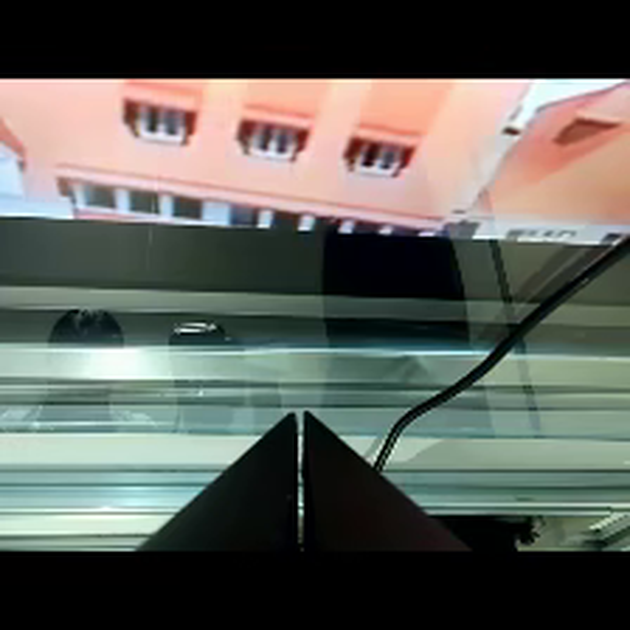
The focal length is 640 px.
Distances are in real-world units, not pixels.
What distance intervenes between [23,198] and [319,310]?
0.192 metres

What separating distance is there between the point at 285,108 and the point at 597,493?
0.357 meters

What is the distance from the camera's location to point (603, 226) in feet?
0.819

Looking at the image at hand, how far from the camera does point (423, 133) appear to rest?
198 mm

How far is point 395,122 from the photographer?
0.630 ft

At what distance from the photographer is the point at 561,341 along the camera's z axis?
381 millimetres

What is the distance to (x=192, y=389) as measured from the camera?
0.378 metres

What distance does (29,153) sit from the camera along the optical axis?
0.214 meters

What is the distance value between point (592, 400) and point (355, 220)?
22.3cm

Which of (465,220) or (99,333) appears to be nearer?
(465,220)

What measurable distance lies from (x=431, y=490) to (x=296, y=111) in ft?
0.978

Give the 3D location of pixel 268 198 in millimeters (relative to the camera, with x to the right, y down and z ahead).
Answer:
(-2, -52, 221)

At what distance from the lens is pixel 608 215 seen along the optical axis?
24.4 cm

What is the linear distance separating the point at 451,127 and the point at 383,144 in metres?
0.021

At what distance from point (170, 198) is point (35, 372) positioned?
0.606ft

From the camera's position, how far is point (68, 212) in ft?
0.781

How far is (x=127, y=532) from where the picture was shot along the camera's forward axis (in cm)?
43.7

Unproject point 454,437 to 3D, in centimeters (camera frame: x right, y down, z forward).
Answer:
(10.7, 5.2, 38.0)

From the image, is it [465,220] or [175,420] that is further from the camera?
[175,420]

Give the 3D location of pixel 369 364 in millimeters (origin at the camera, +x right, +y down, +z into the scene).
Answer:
(56, 8, 376)

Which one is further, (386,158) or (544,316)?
(544,316)
